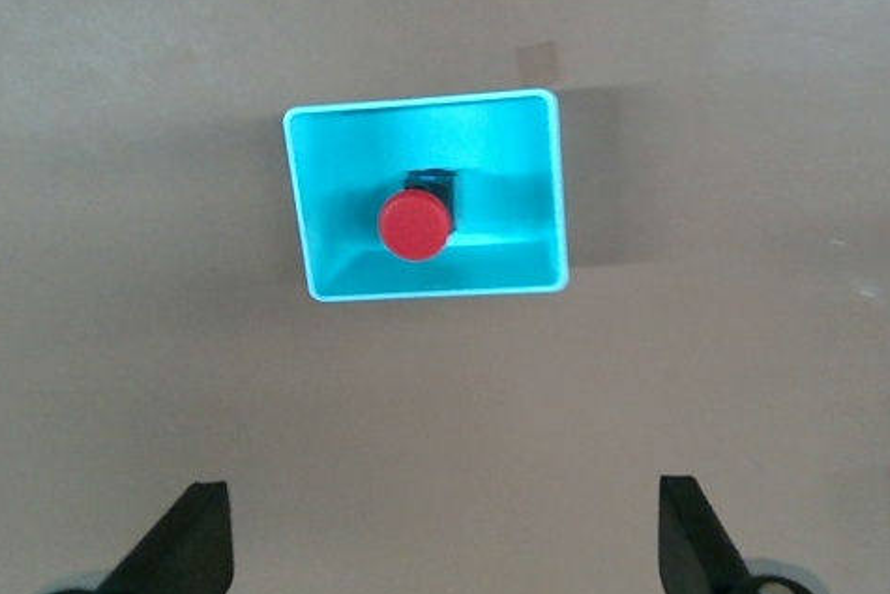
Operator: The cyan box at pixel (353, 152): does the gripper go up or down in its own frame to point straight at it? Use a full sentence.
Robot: For pointing at the cyan box at pixel (353, 152), the required vertical shift in gripper coordinates is up.
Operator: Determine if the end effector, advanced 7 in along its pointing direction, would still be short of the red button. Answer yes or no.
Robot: yes
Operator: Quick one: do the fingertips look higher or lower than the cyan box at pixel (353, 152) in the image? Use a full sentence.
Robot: In the image, the fingertips appear lower than the cyan box at pixel (353, 152).
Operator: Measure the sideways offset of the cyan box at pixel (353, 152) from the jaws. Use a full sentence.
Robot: To be in line with the cyan box, the fingertips should slide 3 in left.
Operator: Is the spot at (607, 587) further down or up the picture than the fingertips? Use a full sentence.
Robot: The spot at (607, 587) is further down in the picture.
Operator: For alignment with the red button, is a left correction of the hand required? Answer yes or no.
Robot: yes
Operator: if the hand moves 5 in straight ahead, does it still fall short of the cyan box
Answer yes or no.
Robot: yes
